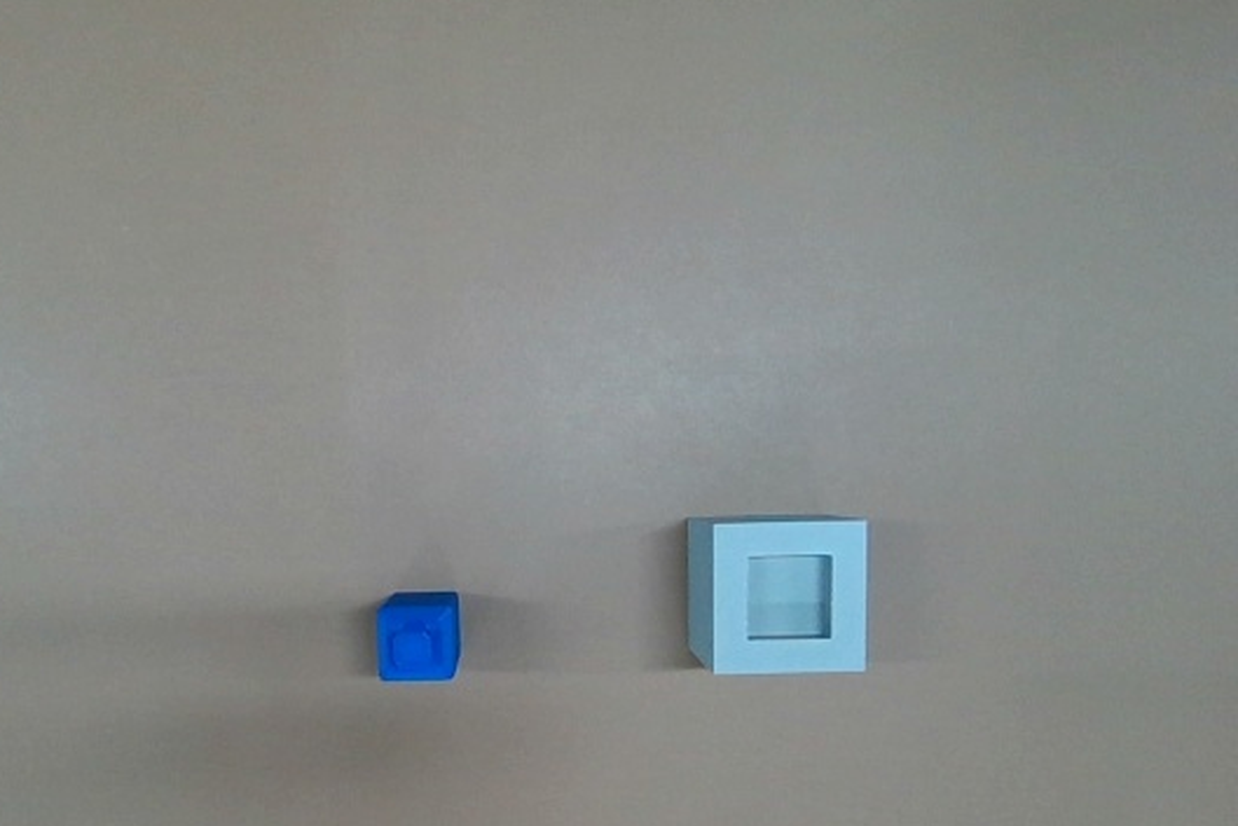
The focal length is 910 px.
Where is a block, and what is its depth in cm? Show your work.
Pixel: (778, 586)
Opposite edges: (778, 518), (778, 672)
Apparent size = 672 - 518 = 154 px
Actual size ≈ 9.1 cm
Depth = focal length × actual size / apparent size = 910 × 9.1 / 154 = 53.8 cm
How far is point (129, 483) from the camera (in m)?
0.610
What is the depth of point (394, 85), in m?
0.585
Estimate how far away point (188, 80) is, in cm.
58.7
